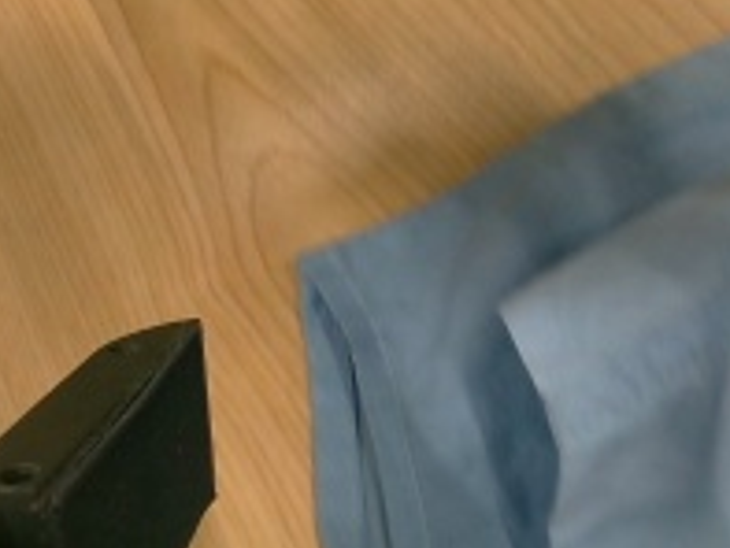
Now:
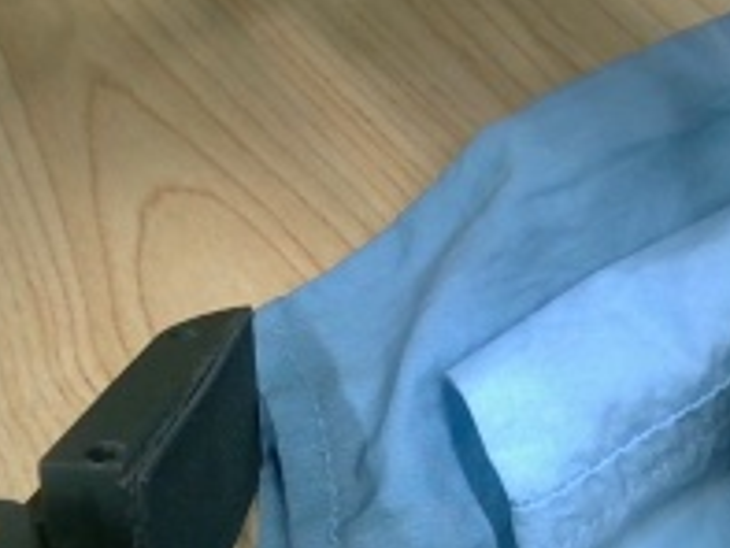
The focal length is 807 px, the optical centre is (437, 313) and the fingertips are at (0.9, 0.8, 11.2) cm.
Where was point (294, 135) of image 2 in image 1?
[373, 113]
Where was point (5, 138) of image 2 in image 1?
[142, 110]
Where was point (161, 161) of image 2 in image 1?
[267, 131]
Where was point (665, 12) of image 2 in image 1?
[679, 23]
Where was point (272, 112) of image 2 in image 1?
[354, 94]
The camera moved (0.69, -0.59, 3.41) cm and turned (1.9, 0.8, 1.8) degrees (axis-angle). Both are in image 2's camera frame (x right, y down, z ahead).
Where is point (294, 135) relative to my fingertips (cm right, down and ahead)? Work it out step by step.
Same point in image 1: (373, 113)
Lens distortion: small
Without the rotation = (373, 113) rotated by (-1.9, -0.8, -1.8) degrees = (356, 143)
Parallax in x = 356 − 294 = 62 px
Pixels from centre = 356 − 437 = -81 px
Depth = (focal length × move right − pixels from centre × move ahead) / parallax = (807 × 0.69 − (-81) × 3.41) / 62 = (556.83 − (-276.21)) / 62 = 833.04 / 62 = 13.4 cm
Right of the camera = (x − centre x) × depth / focal length = (294 − 437) × 13.4 / 807 = -2.4 cm
Down from the camera = (y − centre y) × depth / focal length = (135 − 313) × 13.4 / 807 = -3.0 cm
From the fingertips = (right, down, depth) − fingertips = (-2.4, -3.0, 13.4) − (0.9, 0.8, 11.2) = (-3.3, -3.8, 2.2) cm
If I closed now, would that point be between the fingertips? no
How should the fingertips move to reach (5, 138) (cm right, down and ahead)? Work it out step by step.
Same point in image 1: (142, 110)
Lens distortion: small
Without the rotation = (142, 110) rotated by (-1.9, -0.8, -1.8) degrees = (126, 147)
Parallax in x = 126 − 5 = 121 px
Pixels from centre = 126 − 437 = -311 px
Depth = (focal length × move right − pixels from centre × move ahead) / parallax = (807 × 0.69 − (-311) × 3.41) / 121 = (556.83 − (-1060.51)) / 121 = 1617.34 / 121 = 13.4 cm
Right of the camera = (x − centre x) × depth / focal length = (5 − 437) × 13.4 / 807 = -7.2 cm
Down from the camera = (y − centre y) × depth / focal length = (138 − 313) × 13.4 / 807 = -2.9 cm
From the fingertips = (right, down, depth) − fingertips = (-7.2, -2.9, 13.4) − (0.9, 0.8, 11.2) = (-8.1, -3.7, 2.2) cm
If I closed now, would that point be between the fingertips? no
